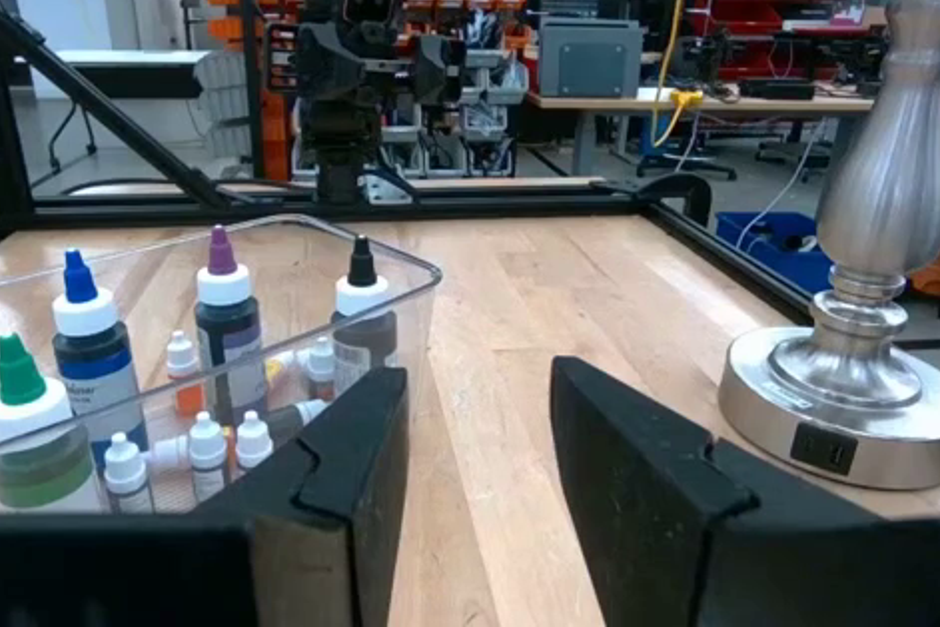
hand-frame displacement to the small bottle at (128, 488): left: 4.9 inches; down: 4.5 inches; forward: 4.5 inches
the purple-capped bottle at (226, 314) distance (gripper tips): 9.2 inches
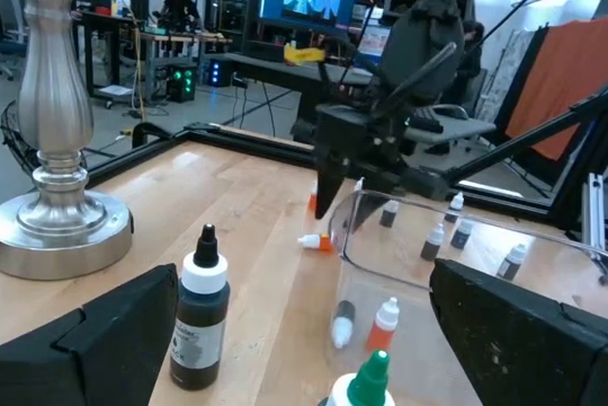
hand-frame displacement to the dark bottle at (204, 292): left: 1.9 inches; down: 2.7 inches; forward: 3.6 inches
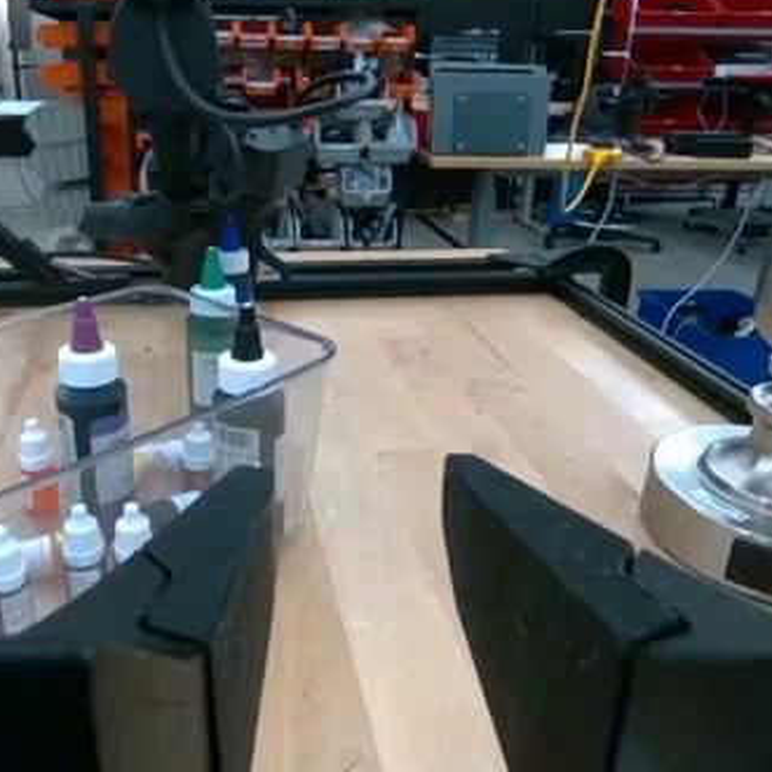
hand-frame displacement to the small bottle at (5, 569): left: 4.0 inches; down: 3.7 inches; forward: 4.3 inches
